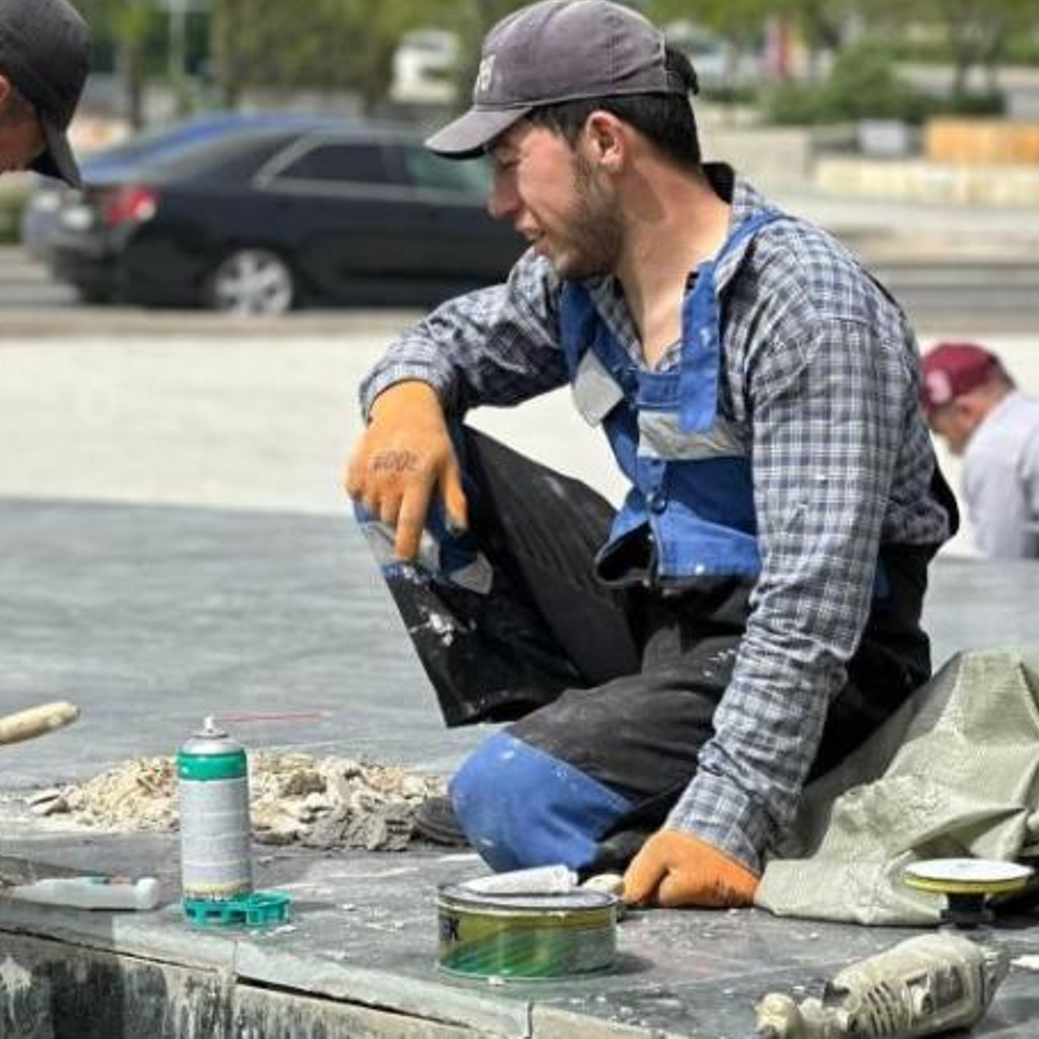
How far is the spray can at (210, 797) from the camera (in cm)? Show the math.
Edges: (209, 717), (217, 899)
Physical span ≈ 23.9 cm
Span in pixels = √((217 - 209)² + (899 - 717)²) = 182 px
Focal length ≈ 3280 px
Distance from the camera = focal length × physical span / span in pixels = 3280 × 23.9 / 182 = 430.7 cm
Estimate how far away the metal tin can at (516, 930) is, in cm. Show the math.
Edges: (438, 929), (617, 936)
Physical span ≈ 21.3 cm
Span in pixels = √((617 - 438)² + (936 - 929)²) = 179 px
Distance from the camera = focal length × physical span / span in pixels = 3280 × 21.3 / 179 = 390.3 cm
